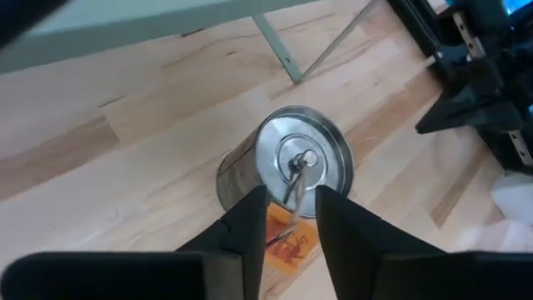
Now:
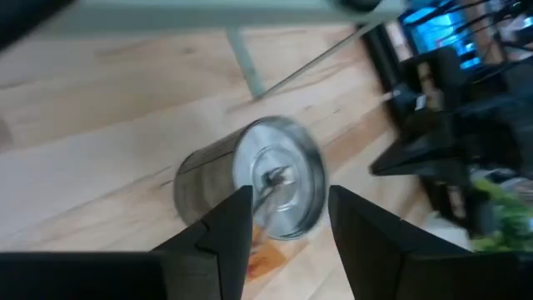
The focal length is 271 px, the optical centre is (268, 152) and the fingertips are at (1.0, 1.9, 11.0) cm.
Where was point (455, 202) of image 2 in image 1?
[521, 150]
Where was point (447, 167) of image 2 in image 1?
[500, 111]
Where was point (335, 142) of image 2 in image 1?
[380, 111]
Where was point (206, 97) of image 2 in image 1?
[251, 89]
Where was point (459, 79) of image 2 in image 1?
[495, 19]
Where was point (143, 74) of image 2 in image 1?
[196, 78]
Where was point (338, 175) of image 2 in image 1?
[388, 142]
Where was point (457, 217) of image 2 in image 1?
[527, 165]
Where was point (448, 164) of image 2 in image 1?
[501, 109]
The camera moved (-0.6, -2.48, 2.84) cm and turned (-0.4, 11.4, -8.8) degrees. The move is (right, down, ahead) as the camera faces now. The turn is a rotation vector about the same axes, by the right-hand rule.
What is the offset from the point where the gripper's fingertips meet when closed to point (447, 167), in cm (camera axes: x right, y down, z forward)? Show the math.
Same point in image 1: (500, 111)
Lens distortion: small
Corrected for the turn = (500, 111) rotated by (0.4, -11.4, 8.8) degrees = (423, 142)
Shift in y = 142 - 167 = -25 px
Pixels from centre = 142 - 152 = -10 px
Depth = (focal length * move down - pixels from centre * move ahead) / shift = (271 * (-2.48) - (-10) * 2.84) / (-25) = (-672.08 - (-28.4)) / (-25) = -643.68 / (-25) = 25.7 cm
Right of the camera: about 17.2 cm
Down from the camera: about 1.4 cm
Offset = (right, down, depth) - fingertips = (17.2, 1.4, 25.7) - (1.0, 1.9, 11.0) = (16.2, -0.5, 14.7) cm
Between the fingers? no
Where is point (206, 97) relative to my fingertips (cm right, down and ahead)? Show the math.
Same point in image 1: (251, 89)
Lens distortion: small
Corrected for the turn = (251, 89) rotated by (0.4, -11.4, 8.8) degrees = (206, 79)
Shift in y = 79 - 97 = -18 px
Pixels from centre = 79 - 152 = -73 px
Depth = (focal length * move down - pixels from centre * move ahead) / shift = (271 * (-2.48) - (-73) * 2.84) / (-18) = (-672.08 - (-207.32)) / (-18) = -464.76 / (-18) = 25.8 cm
Right of the camera = (x - centre x) * depth / focal length = (206 - 268) * 25.8 / 271 = -5.9 cm
Down from the camera = (y - centre y) * depth / focal length = (97 - 152) * 25.8 / 271 = -5.2 cm
Offset = (right, down, depth) - fingertips = (-5.9, -5.2, 25.8) - (1.0, 1.9, 11.0) = (-6.9, -7.1, 14.8) cm
Between the fingers? no
